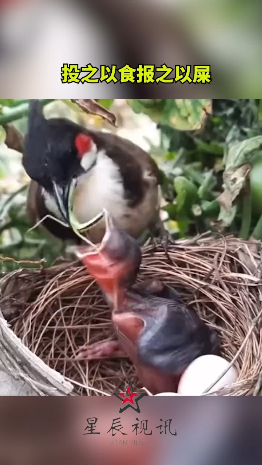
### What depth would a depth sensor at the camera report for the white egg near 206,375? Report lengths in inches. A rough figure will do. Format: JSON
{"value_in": 10}

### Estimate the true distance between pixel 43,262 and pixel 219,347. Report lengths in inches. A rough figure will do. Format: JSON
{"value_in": 3}

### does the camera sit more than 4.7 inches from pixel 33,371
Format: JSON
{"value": true}

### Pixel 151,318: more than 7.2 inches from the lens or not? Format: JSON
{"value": true}

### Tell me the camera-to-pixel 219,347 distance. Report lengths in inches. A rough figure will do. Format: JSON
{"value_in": 10}

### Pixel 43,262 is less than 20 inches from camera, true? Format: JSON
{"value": true}

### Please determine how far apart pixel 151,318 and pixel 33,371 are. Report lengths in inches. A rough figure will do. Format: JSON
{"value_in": 2}

